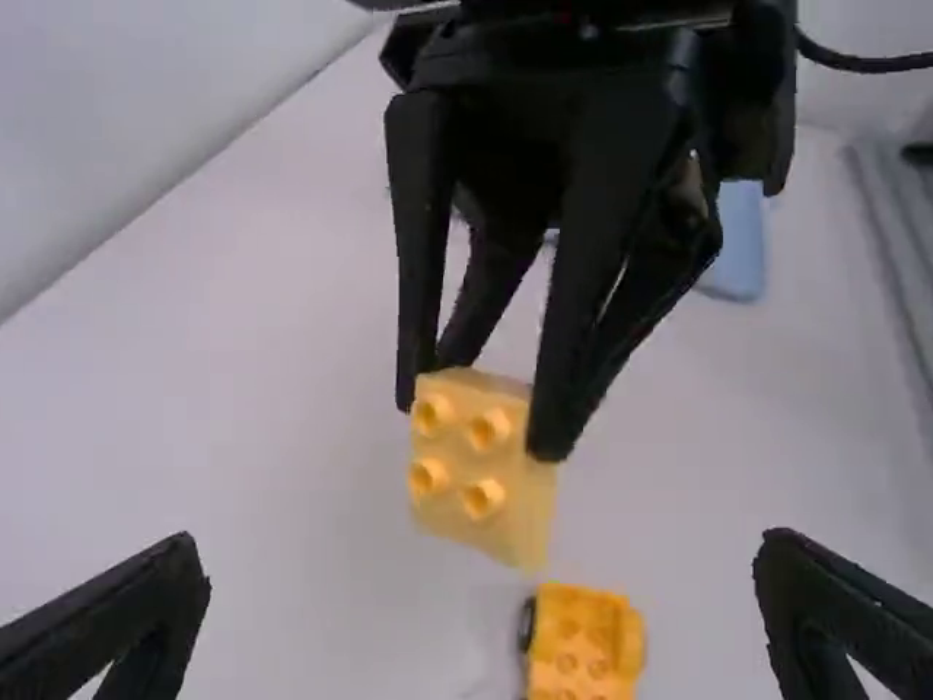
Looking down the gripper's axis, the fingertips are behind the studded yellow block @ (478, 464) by 37 millimetres.
